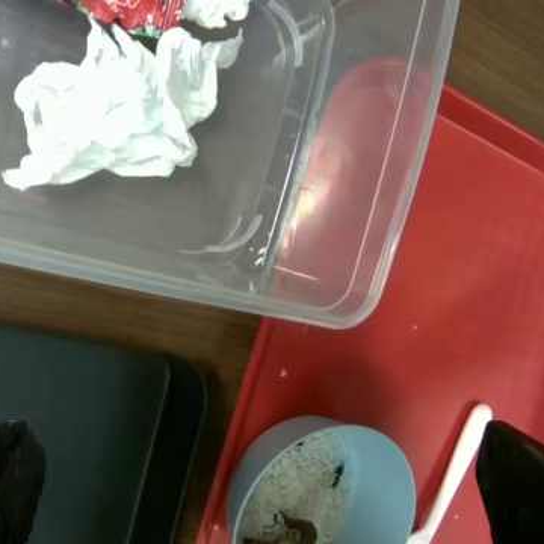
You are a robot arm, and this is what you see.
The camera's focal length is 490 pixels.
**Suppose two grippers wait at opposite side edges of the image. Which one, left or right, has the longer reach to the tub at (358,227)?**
left

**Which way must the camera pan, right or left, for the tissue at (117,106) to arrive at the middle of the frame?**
left

